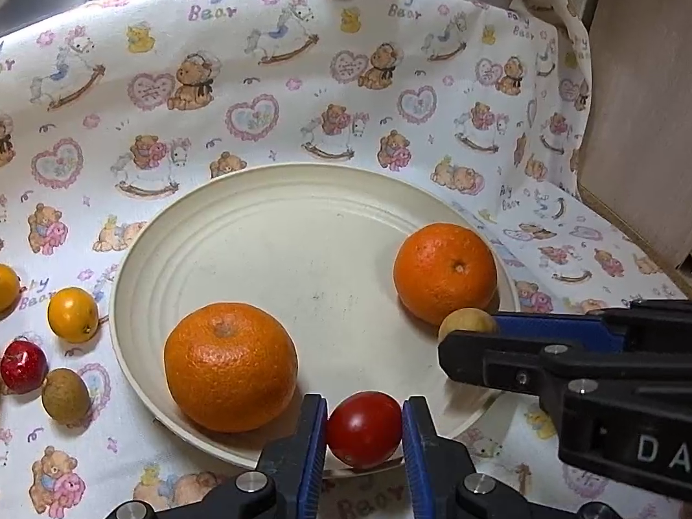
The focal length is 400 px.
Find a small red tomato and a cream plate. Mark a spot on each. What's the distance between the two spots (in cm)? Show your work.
Small red tomato: pixel (363, 429), depth ≈ 11.5 cm
Cream plate: pixel (310, 195), depth ≈ 24.6 cm
Gap in the image plane ≈ 11.2 cm
Depth gap = 24.6 − 11.5 = 13.1 cm
Total distance = √(gap in the image plane² + depth gap²) = √(11.2² + 13.1²) = 17.2 cm
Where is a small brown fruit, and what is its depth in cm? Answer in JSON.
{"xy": [65, 396], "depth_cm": 12.9}
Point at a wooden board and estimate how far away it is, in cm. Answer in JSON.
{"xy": [667, 98], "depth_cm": 24.7}
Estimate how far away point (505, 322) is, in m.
0.153
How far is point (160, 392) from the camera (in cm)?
14.0
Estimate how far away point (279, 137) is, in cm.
25.4
